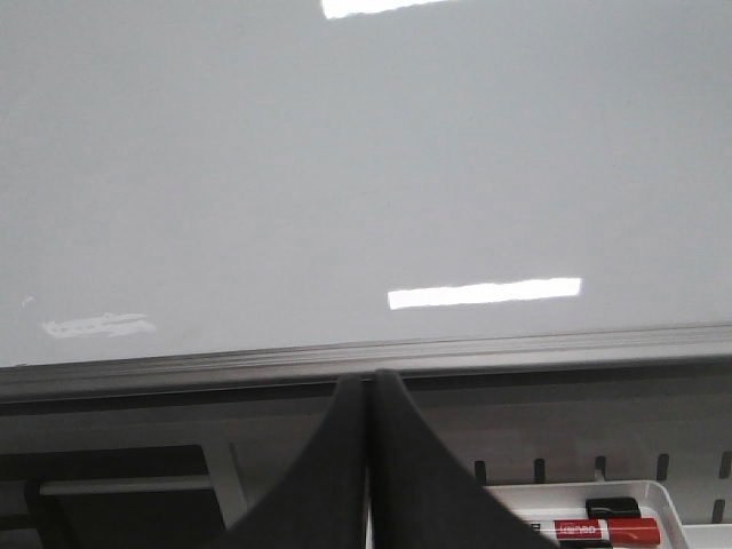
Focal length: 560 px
Reaching the marker near (615, 531) means the fingers travel 15.8 centimeters right, 21.6 centimeters down and 17.6 centimeters forward.
